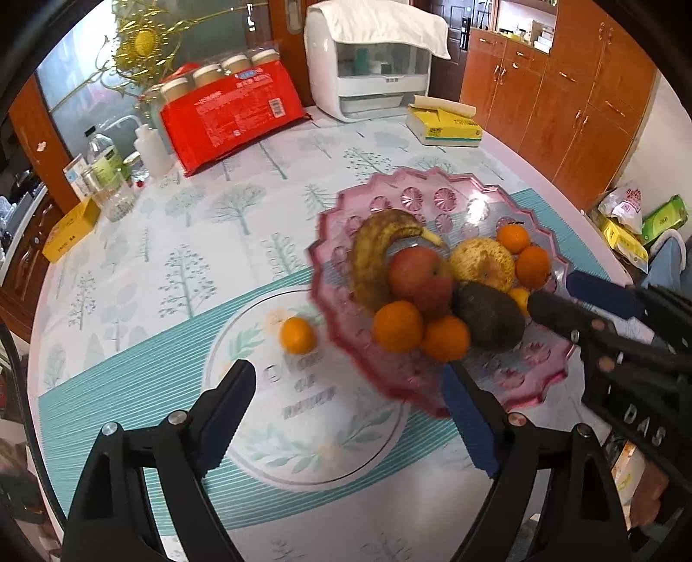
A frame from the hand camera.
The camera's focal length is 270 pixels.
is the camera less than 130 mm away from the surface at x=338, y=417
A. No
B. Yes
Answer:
A. No
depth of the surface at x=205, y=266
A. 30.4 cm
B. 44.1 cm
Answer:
A. 30.4 cm
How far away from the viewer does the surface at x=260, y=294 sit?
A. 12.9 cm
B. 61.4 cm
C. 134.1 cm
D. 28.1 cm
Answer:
D. 28.1 cm
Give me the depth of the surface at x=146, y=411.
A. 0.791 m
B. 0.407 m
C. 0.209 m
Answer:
C. 0.209 m
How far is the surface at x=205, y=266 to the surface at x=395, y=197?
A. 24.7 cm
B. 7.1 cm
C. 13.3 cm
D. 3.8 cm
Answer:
A. 24.7 cm
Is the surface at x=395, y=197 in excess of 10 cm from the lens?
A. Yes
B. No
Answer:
A. Yes
